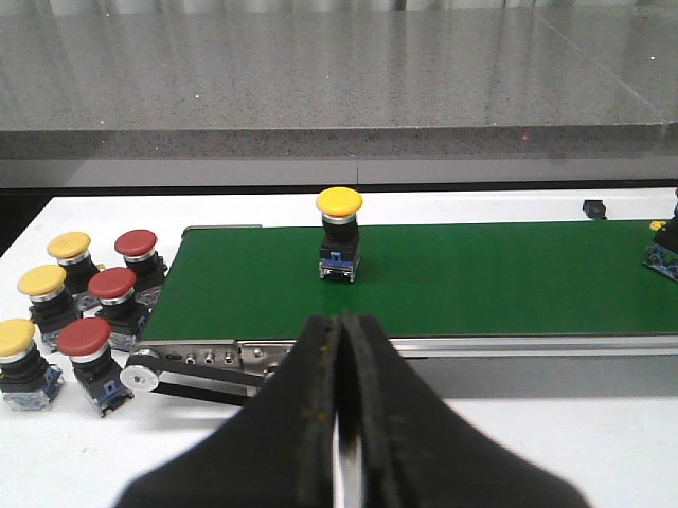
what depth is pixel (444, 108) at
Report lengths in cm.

The camera is 69.0 cm from pixel (444, 108).

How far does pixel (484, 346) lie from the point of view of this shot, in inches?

It's 15.5 in away.

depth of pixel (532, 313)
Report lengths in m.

Its depth is about 0.409 m.

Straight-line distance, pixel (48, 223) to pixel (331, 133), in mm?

Looks like 374 mm.

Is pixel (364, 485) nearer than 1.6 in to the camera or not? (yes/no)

no

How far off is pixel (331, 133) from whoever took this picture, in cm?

It's roughly 65.5 cm from the lens.

